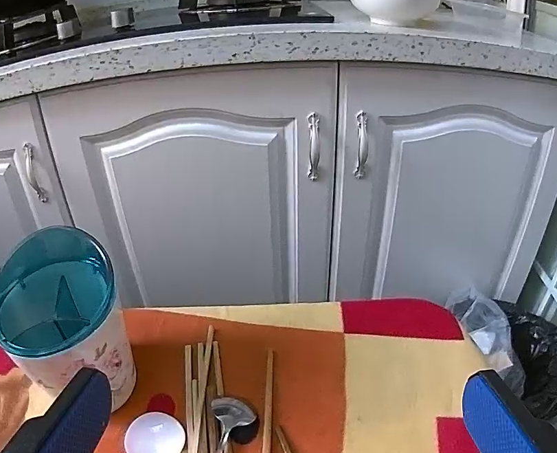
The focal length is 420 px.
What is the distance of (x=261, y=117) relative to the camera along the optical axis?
23.34 inches

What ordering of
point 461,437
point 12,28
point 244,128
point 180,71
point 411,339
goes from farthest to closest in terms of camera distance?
point 12,28, point 244,128, point 180,71, point 411,339, point 461,437

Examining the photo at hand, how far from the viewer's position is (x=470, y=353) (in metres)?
0.392

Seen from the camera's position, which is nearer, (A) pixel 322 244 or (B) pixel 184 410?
(B) pixel 184 410

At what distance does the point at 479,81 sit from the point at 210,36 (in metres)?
0.394

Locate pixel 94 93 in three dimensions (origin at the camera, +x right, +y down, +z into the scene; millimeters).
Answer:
(-264, -195, 550)

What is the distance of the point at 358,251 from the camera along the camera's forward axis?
2.437 ft

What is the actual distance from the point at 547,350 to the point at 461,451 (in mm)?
523

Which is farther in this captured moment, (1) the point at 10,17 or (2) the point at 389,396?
(1) the point at 10,17

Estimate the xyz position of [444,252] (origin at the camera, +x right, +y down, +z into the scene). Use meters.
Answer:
(0.312, 0.046, 0.752)

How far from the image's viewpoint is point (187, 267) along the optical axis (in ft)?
2.437

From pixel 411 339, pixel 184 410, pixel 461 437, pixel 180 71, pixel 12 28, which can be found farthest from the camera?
pixel 12 28

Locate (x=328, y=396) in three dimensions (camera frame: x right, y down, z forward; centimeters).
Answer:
(4.6, 15.6, 36.5)

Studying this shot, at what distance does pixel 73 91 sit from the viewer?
0.545 m

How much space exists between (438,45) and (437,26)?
0.329 ft

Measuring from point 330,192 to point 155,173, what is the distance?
27.6cm

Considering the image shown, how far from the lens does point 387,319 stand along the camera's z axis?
1.449 ft

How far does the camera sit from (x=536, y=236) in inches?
29.19

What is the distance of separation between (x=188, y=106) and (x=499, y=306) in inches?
26.44

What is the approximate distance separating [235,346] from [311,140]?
329 millimetres

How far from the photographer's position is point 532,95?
573 mm

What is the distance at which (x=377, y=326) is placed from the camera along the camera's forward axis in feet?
1.418
